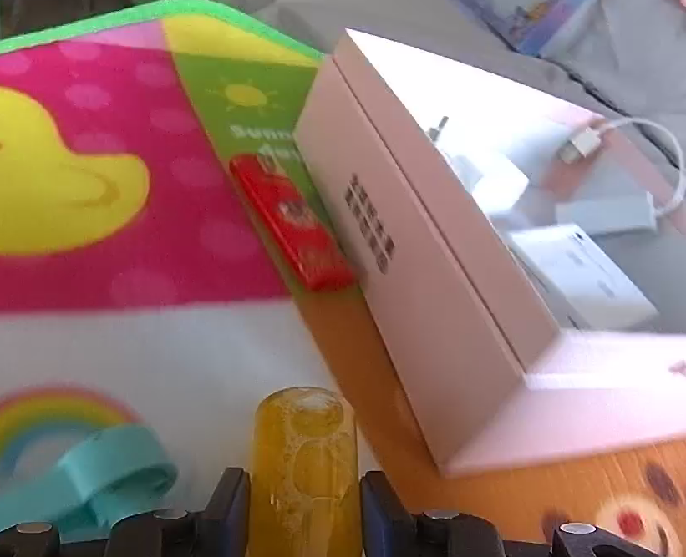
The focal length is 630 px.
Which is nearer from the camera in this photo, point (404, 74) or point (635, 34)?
point (404, 74)

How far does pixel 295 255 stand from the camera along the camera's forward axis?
24.1 centimetres

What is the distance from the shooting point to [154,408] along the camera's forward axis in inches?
6.81

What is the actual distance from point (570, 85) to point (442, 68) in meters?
0.83

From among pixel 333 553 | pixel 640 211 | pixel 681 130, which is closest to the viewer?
pixel 333 553

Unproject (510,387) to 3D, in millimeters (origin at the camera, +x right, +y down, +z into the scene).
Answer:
(48, 30, 173)

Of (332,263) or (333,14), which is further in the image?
(333,14)

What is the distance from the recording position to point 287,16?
870 mm

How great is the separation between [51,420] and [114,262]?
0.07 m

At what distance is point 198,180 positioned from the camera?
26.4 centimetres

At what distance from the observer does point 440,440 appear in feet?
0.65

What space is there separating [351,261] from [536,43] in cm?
106.6

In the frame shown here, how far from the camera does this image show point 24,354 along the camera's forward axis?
0.17 metres

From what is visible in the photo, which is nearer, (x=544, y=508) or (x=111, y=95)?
(x=544, y=508)

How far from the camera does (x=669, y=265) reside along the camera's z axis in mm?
325

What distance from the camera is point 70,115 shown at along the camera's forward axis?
0.27 m

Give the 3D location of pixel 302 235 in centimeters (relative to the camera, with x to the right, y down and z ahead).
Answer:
(-1.6, -1.7, 24.9)

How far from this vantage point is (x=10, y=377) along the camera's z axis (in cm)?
15.8

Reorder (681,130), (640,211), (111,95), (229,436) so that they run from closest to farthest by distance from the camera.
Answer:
(229,436) → (111,95) → (640,211) → (681,130)

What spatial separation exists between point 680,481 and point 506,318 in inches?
5.94

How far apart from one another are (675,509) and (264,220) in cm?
21.6

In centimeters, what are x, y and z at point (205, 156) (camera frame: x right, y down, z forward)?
(-6.3, -5.7, 28.0)
